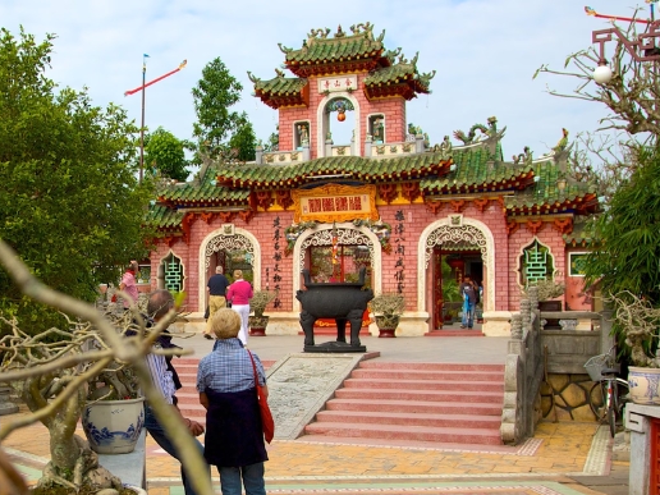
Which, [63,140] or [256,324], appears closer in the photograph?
[63,140]

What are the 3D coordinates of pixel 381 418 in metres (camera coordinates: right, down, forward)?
(0.63, 2.09, 9.94)

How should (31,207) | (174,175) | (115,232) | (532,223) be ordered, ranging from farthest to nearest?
(174,175) > (532,223) > (115,232) > (31,207)

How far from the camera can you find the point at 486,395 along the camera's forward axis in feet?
33.9

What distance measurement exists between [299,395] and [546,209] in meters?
8.87

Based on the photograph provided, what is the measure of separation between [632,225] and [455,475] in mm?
4478

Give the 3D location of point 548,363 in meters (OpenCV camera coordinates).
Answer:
(2.86, 1.53, 10.83)

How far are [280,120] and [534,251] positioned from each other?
22.4 feet

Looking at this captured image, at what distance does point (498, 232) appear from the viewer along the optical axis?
59.5 feet

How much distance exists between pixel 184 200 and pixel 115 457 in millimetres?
15085

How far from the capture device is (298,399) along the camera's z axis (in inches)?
414

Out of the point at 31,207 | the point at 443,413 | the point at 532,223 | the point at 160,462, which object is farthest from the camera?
the point at 532,223

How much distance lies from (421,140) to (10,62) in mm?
14027

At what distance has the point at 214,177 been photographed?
20344 millimetres

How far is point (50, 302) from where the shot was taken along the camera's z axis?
41.6 inches

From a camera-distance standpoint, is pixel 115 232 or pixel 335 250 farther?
pixel 335 250

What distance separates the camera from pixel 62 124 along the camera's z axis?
5.15 metres

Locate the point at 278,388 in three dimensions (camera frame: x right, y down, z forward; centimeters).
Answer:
(-70, 191, 1102)

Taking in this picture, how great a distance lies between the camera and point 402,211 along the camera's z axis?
18720 millimetres

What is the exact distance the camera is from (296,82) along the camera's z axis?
1972 centimetres

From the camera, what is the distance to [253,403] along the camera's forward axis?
183 inches

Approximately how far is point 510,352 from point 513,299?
8.65 m

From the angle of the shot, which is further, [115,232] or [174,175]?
[174,175]
